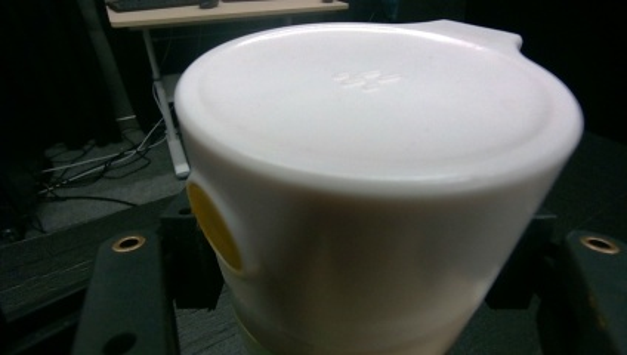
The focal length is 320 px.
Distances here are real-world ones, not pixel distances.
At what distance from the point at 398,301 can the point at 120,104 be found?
1.946 metres

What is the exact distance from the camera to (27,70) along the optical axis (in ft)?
4.569

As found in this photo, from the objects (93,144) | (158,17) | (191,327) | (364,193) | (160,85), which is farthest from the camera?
(93,144)

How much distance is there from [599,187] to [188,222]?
0.684 m

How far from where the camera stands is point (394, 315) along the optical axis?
0.063 metres

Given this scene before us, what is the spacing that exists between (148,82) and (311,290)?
1839 mm

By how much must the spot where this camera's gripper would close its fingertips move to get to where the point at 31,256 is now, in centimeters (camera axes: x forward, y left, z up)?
(26.9, 34.7, -9.2)

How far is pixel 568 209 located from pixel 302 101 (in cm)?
58.0

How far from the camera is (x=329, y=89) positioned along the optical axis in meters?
0.068

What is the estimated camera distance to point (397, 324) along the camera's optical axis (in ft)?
0.214

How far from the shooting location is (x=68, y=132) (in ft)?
5.080

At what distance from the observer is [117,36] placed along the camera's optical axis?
1.474m

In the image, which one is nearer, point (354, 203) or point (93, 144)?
point (354, 203)

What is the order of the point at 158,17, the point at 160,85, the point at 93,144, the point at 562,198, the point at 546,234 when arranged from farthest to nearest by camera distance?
the point at 93,144
the point at 160,85
the point at 158,17
the point at 562,198
the point at 546,234

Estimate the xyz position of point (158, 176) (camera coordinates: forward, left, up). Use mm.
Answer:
(1446, 699, 5)

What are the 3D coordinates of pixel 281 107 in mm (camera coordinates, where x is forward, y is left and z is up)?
(63, 6, 14)

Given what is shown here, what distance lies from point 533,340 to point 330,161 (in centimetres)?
38.9

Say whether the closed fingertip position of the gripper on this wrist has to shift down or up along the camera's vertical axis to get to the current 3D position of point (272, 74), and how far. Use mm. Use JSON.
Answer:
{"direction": "up", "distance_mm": 25}

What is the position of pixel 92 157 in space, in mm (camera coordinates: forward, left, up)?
(1557, 1082, 100)

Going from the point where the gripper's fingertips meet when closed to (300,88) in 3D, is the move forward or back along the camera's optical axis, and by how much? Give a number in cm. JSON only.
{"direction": "back", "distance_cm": 4.3}

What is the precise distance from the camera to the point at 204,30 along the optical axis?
1620mm

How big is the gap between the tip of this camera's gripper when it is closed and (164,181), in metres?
1.470

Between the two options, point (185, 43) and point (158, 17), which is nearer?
point (158, 17)

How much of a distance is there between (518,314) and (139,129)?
1865 mm

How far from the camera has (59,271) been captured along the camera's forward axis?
0.364 meters

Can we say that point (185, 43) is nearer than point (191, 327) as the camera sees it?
No

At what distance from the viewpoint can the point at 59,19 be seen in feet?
4.488
